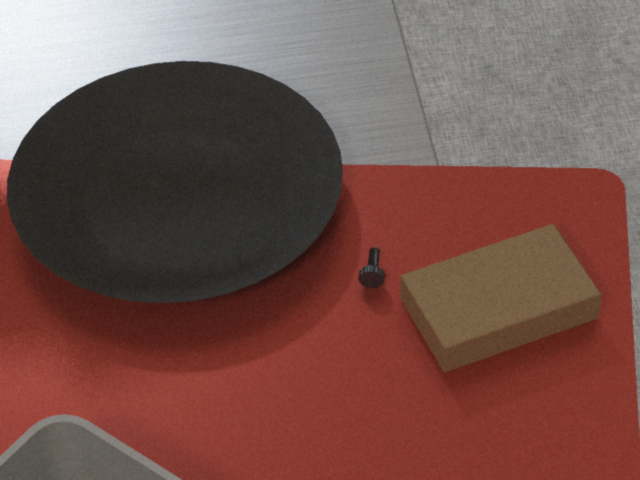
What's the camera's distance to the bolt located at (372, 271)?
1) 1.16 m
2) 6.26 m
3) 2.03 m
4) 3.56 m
1
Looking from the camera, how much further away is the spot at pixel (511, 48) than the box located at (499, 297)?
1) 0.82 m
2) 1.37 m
2
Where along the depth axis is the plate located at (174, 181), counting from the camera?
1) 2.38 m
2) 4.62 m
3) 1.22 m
3
